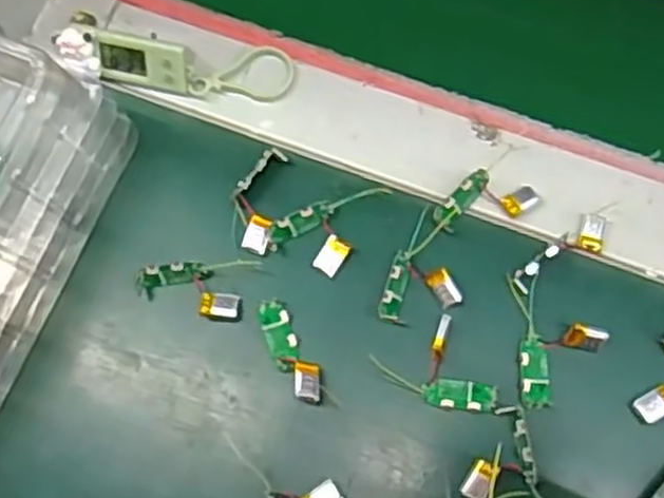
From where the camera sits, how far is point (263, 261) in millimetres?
334

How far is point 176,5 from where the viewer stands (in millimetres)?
389

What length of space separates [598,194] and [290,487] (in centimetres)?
16.9

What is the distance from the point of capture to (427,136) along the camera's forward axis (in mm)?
344

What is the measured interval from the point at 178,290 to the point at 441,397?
11.9 centimetres

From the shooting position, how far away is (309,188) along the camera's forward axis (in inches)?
13.51

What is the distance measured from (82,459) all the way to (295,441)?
83 mm

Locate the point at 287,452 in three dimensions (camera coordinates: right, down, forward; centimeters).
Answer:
(-1.7, 7.8, 31.4)

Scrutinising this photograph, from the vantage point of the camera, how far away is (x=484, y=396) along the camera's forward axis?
30.6 centimetres

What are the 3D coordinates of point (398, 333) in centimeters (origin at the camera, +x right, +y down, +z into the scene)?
(2.6, 3.4, 32.2)

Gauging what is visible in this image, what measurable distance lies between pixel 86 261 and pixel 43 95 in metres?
0.073

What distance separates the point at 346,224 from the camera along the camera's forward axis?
0.333 meters

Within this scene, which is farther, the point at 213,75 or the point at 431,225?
the point at 213,75

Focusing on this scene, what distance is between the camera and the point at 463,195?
32.5 centimetres

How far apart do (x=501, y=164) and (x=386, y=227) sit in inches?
2.14

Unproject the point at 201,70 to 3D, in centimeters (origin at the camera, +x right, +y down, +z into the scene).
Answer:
(-5.8, -7.9, 36.5)

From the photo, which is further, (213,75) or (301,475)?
(213,75)

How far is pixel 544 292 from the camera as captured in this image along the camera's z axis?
31.5 centimetres

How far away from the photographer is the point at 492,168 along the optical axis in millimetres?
332

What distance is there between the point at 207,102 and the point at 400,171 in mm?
92
